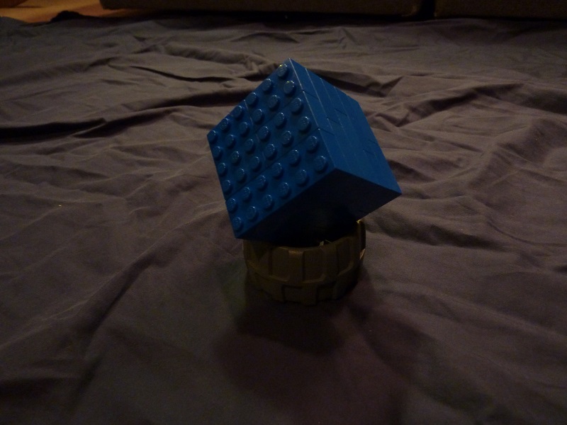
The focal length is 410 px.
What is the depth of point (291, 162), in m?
0.143
